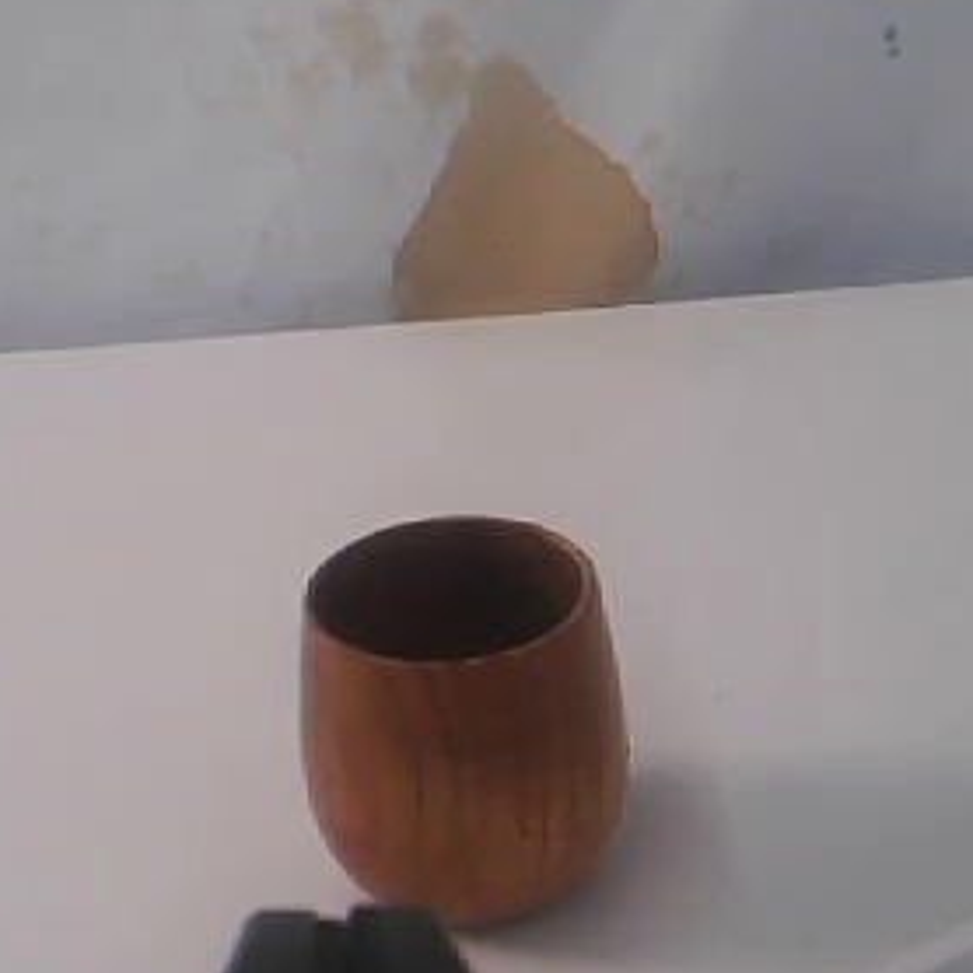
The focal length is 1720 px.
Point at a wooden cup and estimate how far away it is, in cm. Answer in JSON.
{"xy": [463, 715], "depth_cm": 35.9}
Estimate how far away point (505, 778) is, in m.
0.365
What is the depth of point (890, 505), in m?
0.542
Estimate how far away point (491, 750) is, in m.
0.362
